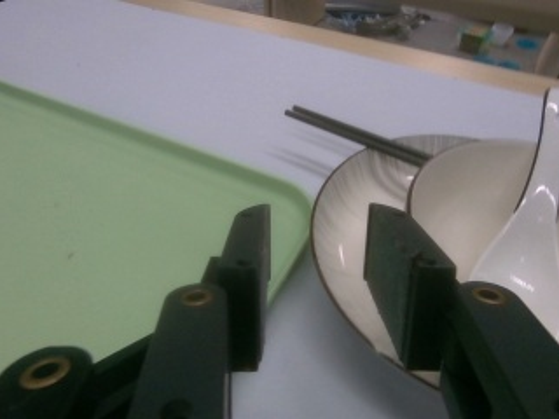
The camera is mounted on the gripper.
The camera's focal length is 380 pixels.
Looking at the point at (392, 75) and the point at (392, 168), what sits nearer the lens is the point at (392, 168).
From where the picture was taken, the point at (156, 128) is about 308 mm away.
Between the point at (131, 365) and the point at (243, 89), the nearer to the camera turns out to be the point at (131, 365).
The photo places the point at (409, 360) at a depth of 75 mm.
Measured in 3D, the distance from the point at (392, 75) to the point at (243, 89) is 137 mm.
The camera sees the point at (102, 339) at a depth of 193 mm.
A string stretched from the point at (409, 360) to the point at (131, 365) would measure 52 mm.
